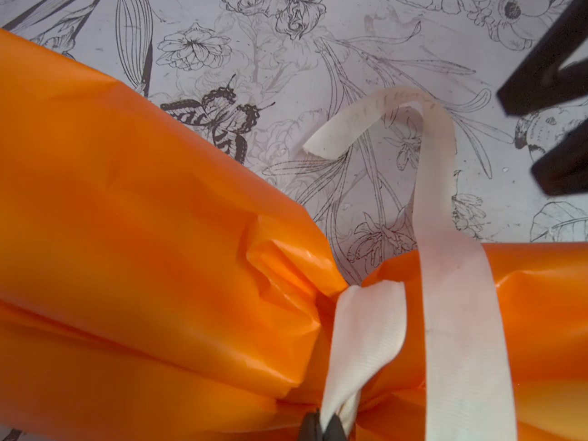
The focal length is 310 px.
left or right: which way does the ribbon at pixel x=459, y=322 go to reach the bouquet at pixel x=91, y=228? Left.
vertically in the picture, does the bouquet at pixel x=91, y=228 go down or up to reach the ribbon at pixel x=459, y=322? Down.
